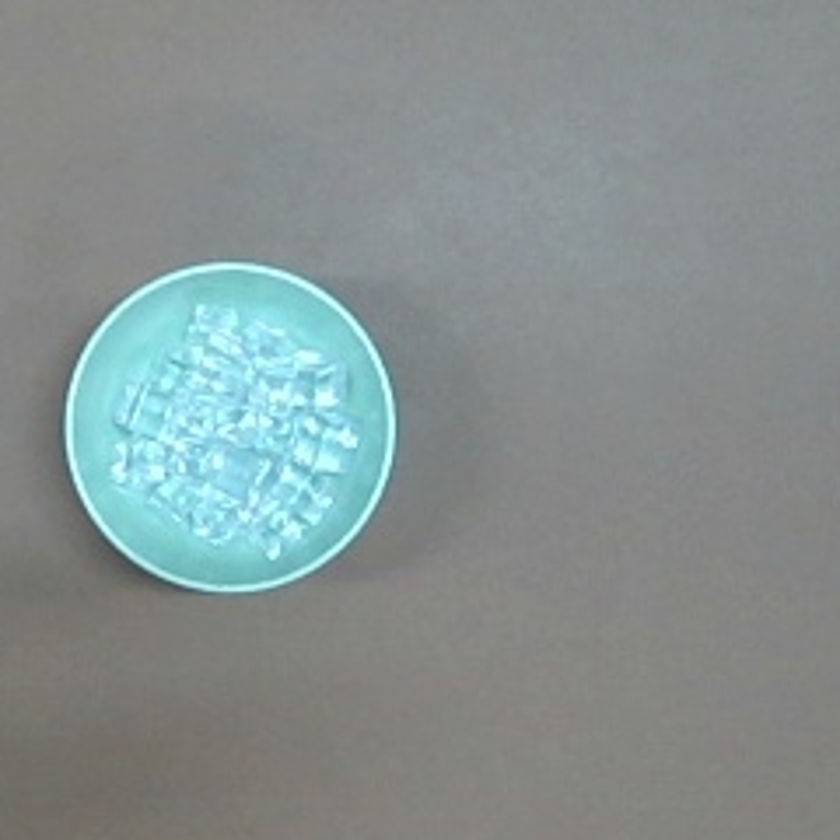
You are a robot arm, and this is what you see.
the bowl located at <232, 428> width across ... 13.7 centimeters.
sensor-to-bowl located at <232, 428> distance ... 57.9 centimeters.
